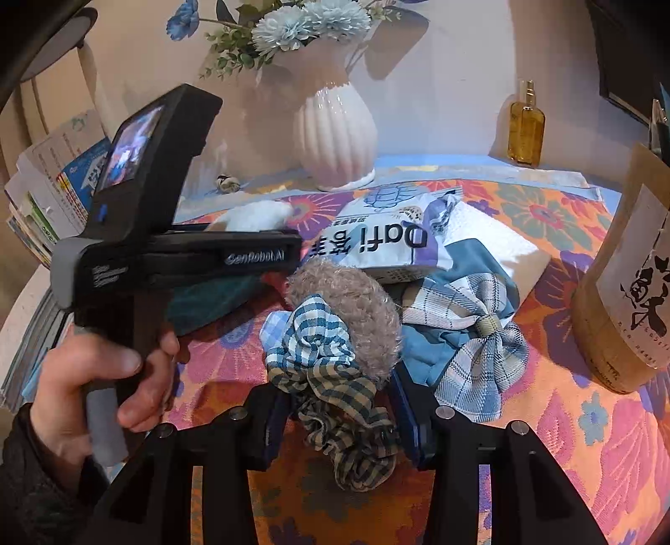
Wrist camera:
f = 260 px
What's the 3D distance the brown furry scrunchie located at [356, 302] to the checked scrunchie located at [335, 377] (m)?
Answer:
0.029 metres
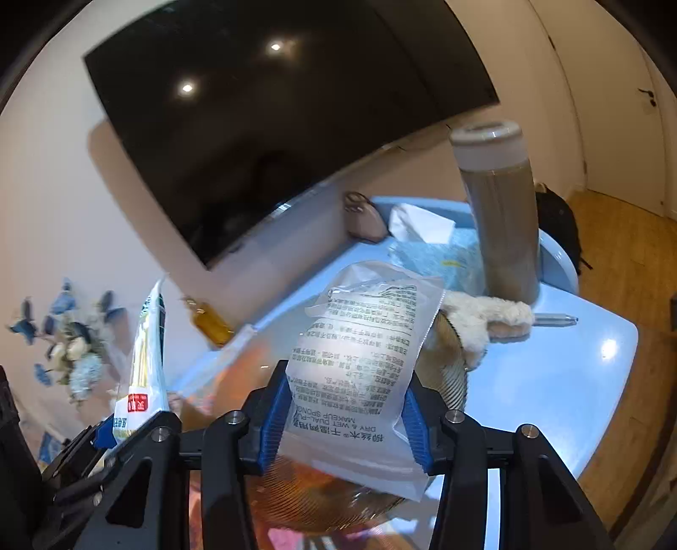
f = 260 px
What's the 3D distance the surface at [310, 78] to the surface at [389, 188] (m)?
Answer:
0.342 metres
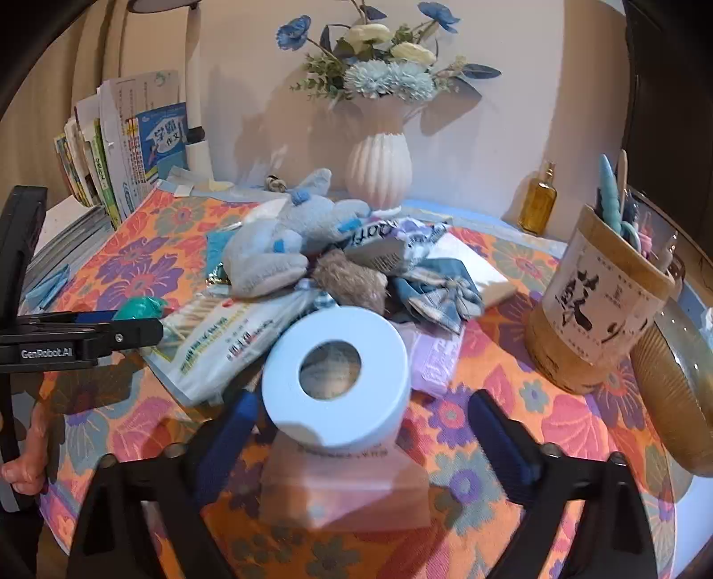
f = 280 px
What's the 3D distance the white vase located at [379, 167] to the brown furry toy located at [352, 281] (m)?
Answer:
0.222 metres
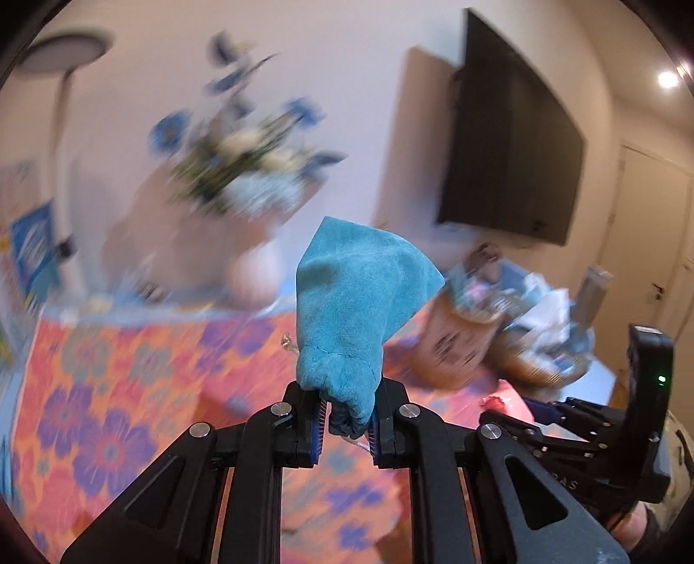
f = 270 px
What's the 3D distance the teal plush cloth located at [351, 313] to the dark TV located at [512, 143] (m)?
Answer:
0.702 metres
